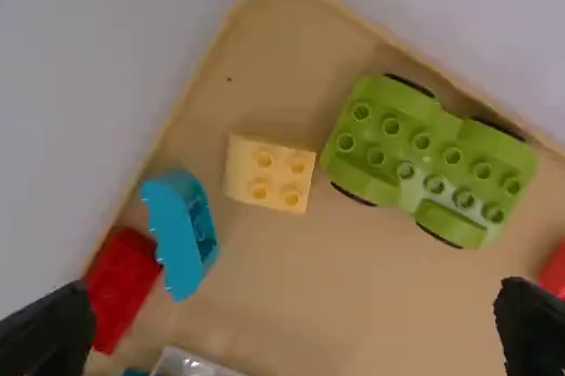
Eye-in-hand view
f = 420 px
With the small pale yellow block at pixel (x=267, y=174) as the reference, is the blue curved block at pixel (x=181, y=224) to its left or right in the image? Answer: left
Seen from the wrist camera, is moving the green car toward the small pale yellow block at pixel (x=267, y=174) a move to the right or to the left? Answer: left
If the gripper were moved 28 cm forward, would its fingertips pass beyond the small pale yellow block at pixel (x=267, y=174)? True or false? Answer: True
